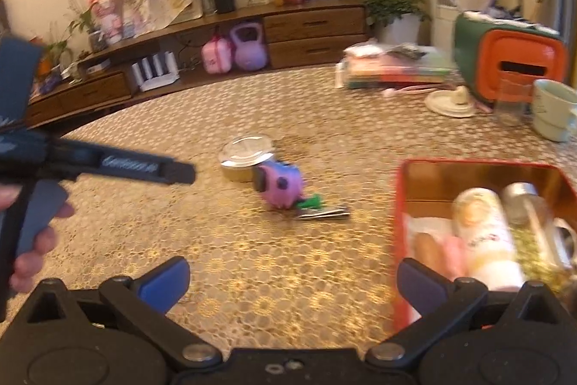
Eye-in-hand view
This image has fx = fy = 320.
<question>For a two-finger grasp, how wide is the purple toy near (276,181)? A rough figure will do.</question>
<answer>Approx. 50 mm</answer>
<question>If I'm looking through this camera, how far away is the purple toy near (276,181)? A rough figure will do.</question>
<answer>Approx. 311 mm</answer>
